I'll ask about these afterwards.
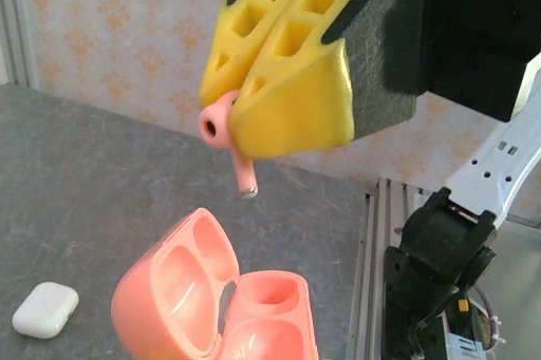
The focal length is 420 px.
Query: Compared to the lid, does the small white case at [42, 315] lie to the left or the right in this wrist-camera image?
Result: left
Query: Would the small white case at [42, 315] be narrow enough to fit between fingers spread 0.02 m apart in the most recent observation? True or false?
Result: false
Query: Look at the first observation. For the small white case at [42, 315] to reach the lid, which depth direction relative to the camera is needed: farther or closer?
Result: closer
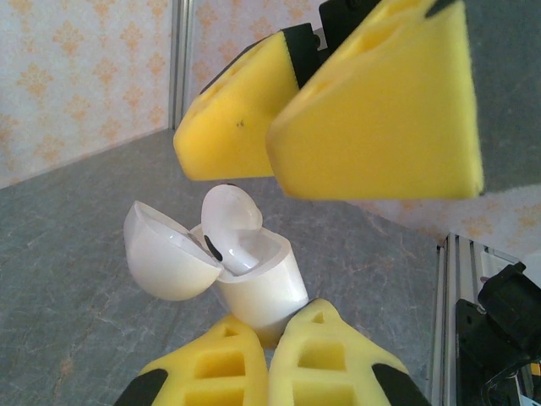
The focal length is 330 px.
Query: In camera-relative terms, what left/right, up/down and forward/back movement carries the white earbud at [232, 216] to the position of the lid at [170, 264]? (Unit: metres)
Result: left: 0.011, down: 0.010 and back: 0.016
